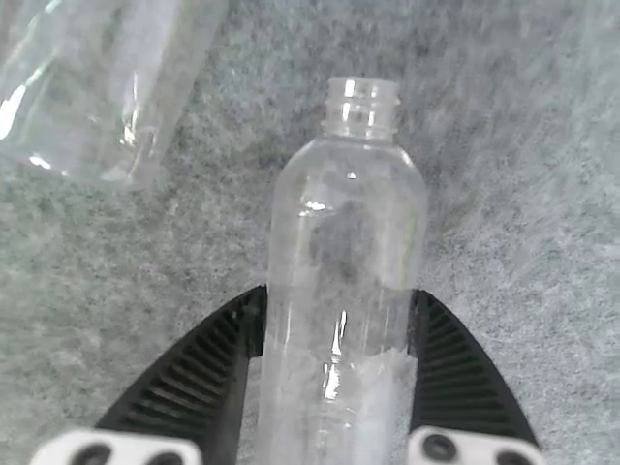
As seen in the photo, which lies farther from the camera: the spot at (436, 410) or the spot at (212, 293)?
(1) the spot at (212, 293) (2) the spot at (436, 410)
(1) the spot at (212, 293)
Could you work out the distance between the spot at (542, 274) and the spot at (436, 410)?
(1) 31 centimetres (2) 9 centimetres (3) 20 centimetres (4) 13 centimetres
(2) 9 centimetres
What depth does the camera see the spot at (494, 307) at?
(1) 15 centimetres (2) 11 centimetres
(1) 15 centimetres
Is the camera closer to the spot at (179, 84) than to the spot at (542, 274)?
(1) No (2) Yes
(2) Yes
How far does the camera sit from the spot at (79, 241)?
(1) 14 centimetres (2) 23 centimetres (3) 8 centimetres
(1) 14 centimetres
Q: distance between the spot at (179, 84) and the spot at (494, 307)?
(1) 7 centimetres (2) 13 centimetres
(2) 13 centimetres
